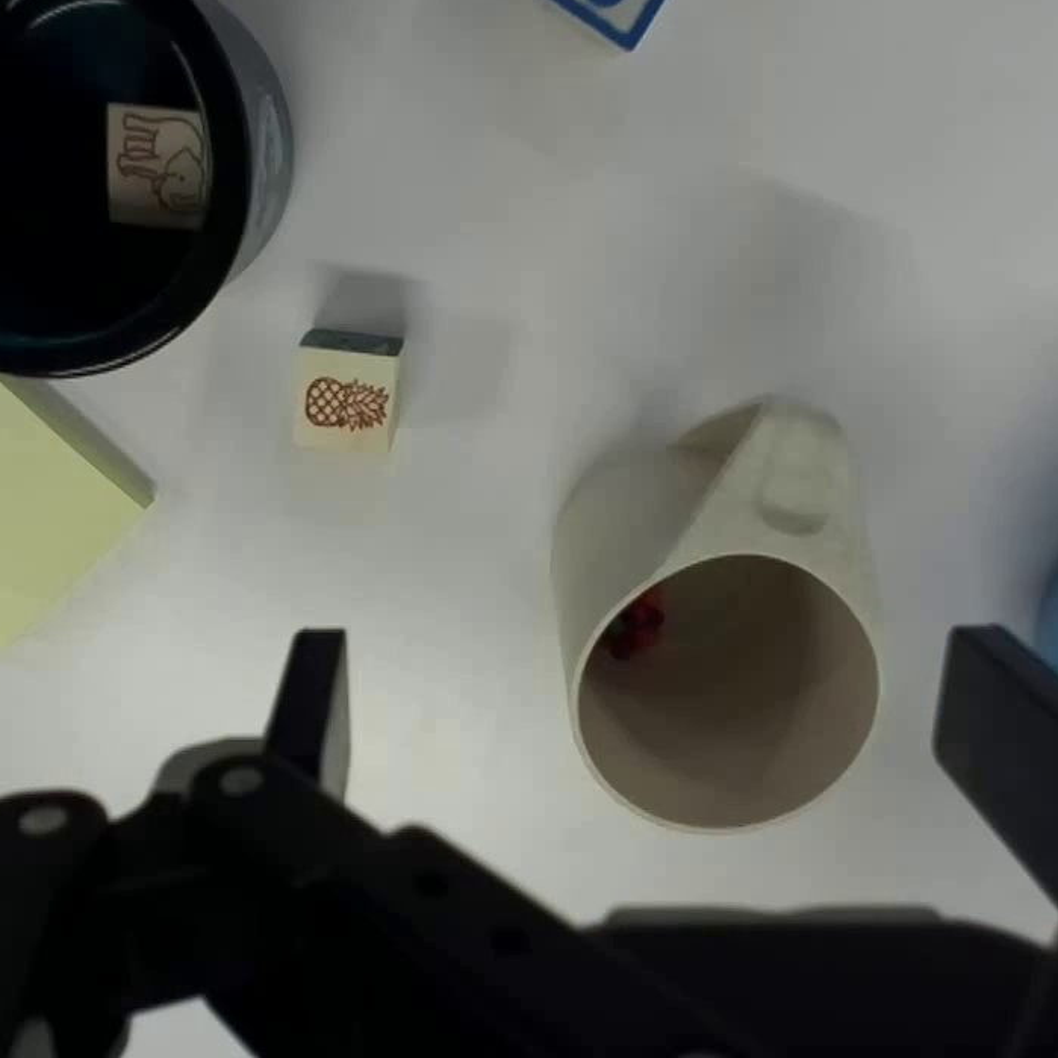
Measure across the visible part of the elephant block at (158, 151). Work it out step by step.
Real span ≈ 3.2 cm
Edge pixels: (158, 108), (158, 227)
Span in pixels = 227 - 108 = 119 px
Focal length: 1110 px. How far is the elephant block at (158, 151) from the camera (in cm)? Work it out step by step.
Distance = focal length * real span / span in pixels = 1110 * 3.2 / 119 = 29.8 cm
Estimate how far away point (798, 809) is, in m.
0.29
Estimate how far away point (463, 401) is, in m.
0.36
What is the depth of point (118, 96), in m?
0.33
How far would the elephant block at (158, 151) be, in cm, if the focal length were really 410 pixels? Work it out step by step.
Distance = focal length * real span / span in pixels = 410 * 3.2 / 119 = 11.0 cm
